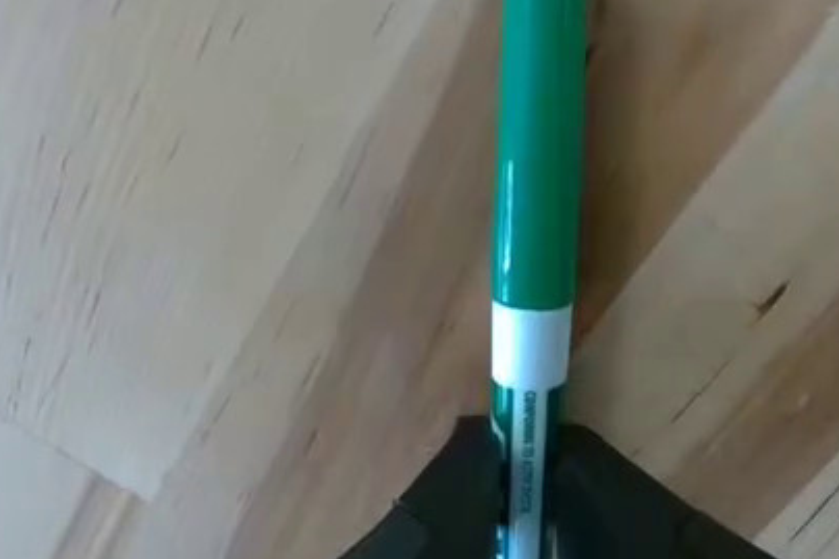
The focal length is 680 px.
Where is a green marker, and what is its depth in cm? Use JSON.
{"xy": [540, 127], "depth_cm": 7.7}
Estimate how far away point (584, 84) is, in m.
0.074
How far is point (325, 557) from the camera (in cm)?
10.0
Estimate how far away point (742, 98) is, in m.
0.074
